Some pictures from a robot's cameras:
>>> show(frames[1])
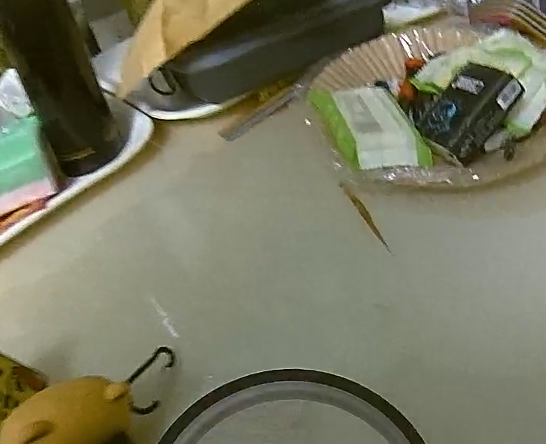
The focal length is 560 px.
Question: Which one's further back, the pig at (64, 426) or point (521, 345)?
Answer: point (521, 345)

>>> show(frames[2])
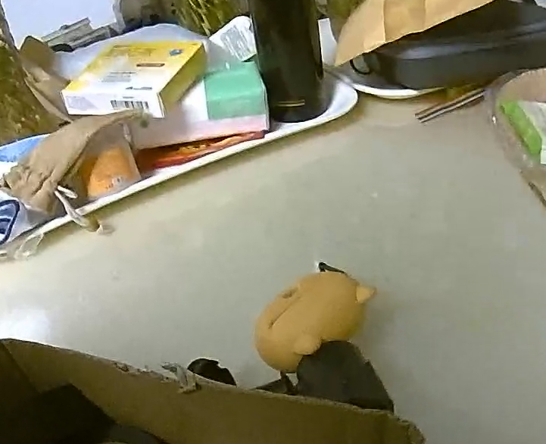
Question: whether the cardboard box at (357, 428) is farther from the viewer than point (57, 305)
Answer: nope

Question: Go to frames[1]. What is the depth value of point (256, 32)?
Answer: I'd estimate 18.6 inches.

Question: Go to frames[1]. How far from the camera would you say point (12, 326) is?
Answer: It's about 14.7 inches away.

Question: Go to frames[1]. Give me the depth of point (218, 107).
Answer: Looks like 20.1 inches.

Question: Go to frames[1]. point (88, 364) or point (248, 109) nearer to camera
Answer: Point (88, 364), by the look of it.

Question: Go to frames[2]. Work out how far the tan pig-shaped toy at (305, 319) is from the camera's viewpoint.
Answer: About 11.9 inches.

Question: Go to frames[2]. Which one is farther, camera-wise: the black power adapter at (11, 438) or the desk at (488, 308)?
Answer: My answer is the desk.

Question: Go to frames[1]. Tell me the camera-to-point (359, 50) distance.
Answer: It's roughly 20.0 inches from the lens.

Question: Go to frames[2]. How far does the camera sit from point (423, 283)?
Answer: Its depth is about 14.8 inches.

